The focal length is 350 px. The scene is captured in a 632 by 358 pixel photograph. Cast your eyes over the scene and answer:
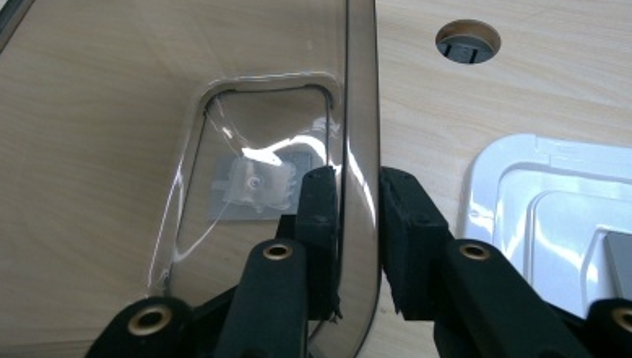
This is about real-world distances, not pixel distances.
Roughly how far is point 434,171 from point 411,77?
8.3 cm

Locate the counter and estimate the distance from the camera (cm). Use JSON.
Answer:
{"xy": [468, 41], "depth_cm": 29.3}

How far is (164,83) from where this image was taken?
30.9cm

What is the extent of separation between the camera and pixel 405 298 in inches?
3.03

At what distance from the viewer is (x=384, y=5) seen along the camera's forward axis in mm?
311

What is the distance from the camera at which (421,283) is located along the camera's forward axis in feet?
0.248

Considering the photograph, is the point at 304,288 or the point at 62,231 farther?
the point at 62,231

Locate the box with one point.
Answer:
[351, 100]

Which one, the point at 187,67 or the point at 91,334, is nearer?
the point at 91,334

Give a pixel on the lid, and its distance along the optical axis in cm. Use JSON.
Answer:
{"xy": [510, 189], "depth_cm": 21.2}

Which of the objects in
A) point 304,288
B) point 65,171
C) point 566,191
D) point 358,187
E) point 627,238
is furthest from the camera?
point 65,171

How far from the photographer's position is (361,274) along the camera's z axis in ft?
0.263

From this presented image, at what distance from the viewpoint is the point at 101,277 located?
24.0 centimetres

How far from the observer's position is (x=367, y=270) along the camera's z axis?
8.1 cm

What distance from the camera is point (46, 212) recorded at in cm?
27.1

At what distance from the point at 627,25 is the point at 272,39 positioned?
0.277 metres

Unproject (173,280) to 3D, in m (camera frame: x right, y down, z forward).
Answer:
(-0.091, 0.065, 0.228)

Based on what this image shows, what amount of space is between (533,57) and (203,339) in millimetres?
296

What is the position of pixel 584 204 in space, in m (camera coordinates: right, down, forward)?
(0.155, 0.015, 0.199)

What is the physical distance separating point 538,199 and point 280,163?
0.166 m
